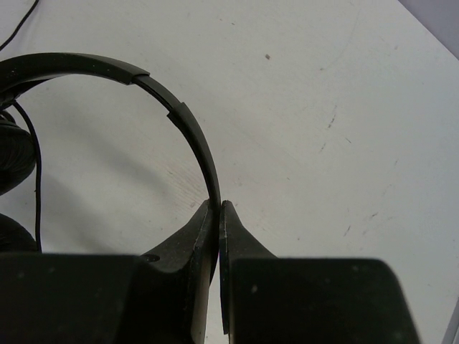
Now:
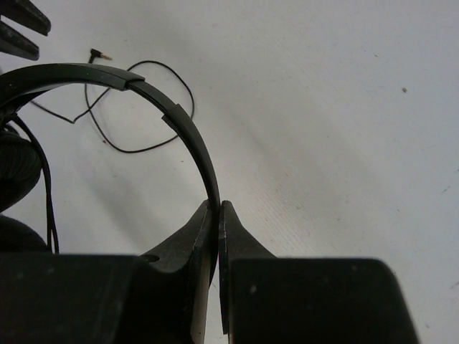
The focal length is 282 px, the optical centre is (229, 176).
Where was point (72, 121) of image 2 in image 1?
out of view
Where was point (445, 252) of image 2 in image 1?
[334, 205]
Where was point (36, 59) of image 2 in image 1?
moved
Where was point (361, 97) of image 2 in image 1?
[228, 70]
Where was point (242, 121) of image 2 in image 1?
[101, 123]
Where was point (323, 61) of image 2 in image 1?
[179, 36]
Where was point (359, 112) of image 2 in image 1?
[230, 87]
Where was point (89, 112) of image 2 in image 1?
out of view
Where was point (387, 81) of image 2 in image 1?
[250, 49]
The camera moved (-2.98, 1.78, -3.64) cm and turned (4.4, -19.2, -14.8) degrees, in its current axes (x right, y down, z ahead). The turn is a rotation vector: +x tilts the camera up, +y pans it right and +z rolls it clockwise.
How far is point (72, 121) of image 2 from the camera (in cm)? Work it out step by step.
Match in image 1: out of view, so can't triangulate
Estimated depth ≈ 35.0 cm
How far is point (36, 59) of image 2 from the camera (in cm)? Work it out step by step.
Match in image 1: it moved, so can't triangulate
Estimated depth ≈ 16.6 cm
